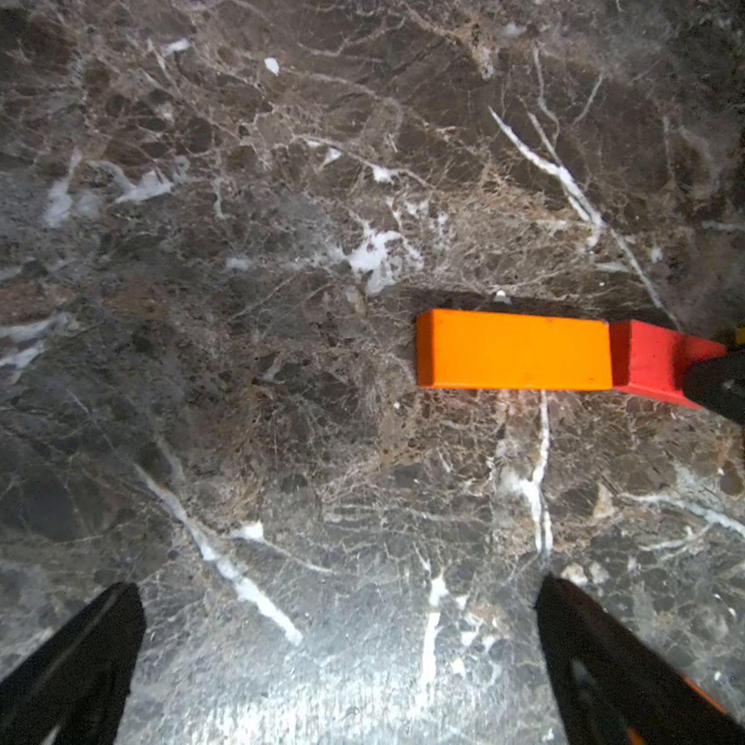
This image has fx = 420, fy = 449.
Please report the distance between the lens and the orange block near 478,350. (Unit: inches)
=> 6.6in
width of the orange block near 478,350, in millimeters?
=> 29mm
